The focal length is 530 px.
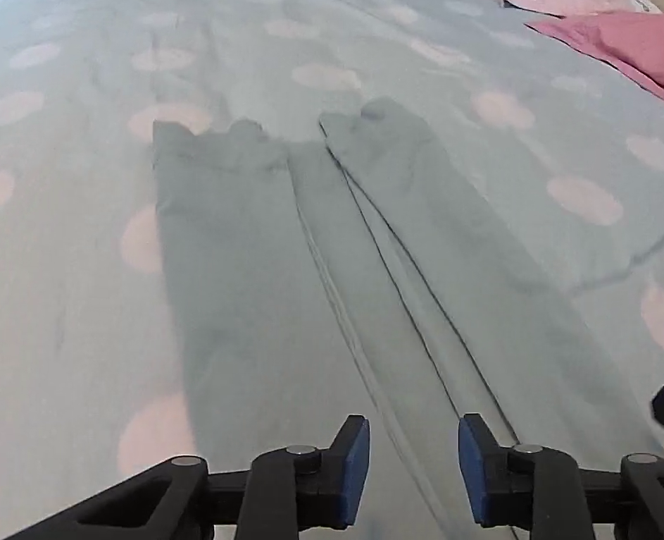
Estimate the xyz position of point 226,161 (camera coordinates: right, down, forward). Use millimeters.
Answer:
(-83, -83, 397)

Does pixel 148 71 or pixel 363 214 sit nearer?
pixel 363 214

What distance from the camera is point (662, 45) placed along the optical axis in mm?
663

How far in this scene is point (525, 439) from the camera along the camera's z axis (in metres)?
0.25

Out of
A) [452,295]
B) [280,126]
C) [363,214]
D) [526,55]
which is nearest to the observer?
[452,295]

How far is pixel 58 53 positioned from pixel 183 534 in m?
0.64

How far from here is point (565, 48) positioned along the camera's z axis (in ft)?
2.36

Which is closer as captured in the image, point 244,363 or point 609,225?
point 244,363

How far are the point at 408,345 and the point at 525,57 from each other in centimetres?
54.4

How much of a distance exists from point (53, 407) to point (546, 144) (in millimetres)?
465

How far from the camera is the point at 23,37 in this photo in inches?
23.24

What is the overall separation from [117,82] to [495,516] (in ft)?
1.74

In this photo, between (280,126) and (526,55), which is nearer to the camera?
(280,126)

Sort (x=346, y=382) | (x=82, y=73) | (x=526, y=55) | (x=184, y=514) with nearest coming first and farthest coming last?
(x=184, y=514) → (x=346, y=382) → (x=82, y=73) → (x=526, y=55)

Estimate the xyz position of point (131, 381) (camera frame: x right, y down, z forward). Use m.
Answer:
(-0.106, 0.056, 0.256)

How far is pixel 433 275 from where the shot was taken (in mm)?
327

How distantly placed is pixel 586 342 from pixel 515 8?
2.590 ft

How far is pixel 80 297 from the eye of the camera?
291 mm

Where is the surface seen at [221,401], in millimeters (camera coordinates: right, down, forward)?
(-56, 64, 253)

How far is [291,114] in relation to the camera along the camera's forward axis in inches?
18.20

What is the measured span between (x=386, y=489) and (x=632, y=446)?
0.470 ft

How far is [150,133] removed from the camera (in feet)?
1.38

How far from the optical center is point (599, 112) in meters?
0.56
